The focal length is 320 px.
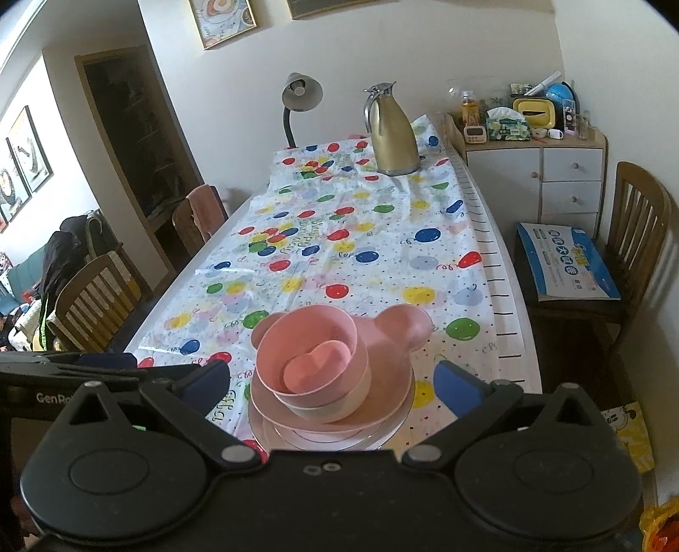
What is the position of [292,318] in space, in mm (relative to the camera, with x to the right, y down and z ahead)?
(-46, 33, 354)

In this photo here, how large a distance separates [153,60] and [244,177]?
210.5 centimetres

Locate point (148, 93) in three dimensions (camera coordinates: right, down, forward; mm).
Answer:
(-1844, -1949, 2306)

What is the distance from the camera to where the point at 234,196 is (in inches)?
62.86

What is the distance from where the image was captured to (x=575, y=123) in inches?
33.14

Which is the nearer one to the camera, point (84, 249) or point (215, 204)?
point (215, 204)

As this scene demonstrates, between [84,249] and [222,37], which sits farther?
[84,249]

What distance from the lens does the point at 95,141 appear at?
5.510 feet

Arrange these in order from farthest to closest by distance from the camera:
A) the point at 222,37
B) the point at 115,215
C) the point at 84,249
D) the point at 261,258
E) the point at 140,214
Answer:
the point at 140,214, the point at 115,215, the point at 84,249, the point at 222,37, the point at 261,258

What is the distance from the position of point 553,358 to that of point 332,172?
1058mm

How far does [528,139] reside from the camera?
34.56 inches

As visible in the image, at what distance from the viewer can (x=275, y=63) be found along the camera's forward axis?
1.11 metres

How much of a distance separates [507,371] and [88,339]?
1592 millimetres

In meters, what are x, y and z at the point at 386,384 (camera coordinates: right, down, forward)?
(0.058, 0.105, 0.334)

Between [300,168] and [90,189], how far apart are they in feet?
5.64

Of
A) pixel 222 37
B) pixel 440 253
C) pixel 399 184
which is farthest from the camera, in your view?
pixel 222 37

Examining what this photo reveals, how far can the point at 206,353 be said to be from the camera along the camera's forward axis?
51.3 centimetres

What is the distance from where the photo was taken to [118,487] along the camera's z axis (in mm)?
38

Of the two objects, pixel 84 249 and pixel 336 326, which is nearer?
pixel 336 326

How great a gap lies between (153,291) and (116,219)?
66.0 cm

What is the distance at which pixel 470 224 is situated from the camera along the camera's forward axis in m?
0.58

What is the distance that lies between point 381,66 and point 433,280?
1063 mm

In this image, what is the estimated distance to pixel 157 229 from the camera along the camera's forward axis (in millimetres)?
3141
